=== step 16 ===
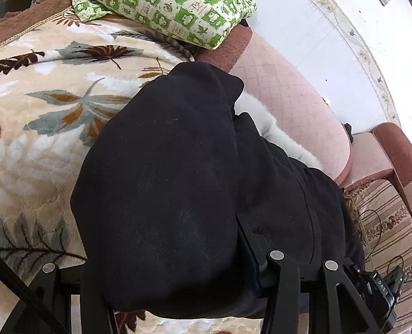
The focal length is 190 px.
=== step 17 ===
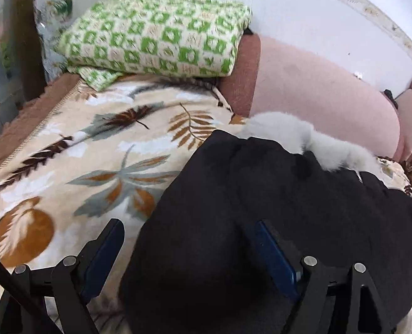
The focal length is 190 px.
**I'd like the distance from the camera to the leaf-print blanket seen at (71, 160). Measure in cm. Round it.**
27 cm

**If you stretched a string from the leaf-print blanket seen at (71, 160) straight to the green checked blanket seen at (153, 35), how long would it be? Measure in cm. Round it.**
31 cm

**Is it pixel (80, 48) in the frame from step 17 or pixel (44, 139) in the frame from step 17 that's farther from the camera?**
pixel (80, 48) in the frame from step 17

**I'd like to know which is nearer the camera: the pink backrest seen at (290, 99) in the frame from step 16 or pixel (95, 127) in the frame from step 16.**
pixel (95, 127) in the frame from step 16

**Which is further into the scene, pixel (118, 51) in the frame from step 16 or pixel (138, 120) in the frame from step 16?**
pixel (118, 51) in the frame from step 16

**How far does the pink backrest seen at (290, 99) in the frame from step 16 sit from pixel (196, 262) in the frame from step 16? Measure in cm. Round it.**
57 cm

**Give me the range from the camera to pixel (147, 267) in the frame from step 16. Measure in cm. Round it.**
7 cm

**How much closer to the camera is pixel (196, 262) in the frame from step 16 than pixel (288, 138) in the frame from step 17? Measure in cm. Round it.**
20 cm

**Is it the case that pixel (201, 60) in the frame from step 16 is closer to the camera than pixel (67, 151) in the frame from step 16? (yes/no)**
no

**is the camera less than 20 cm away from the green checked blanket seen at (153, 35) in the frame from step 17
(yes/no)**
no

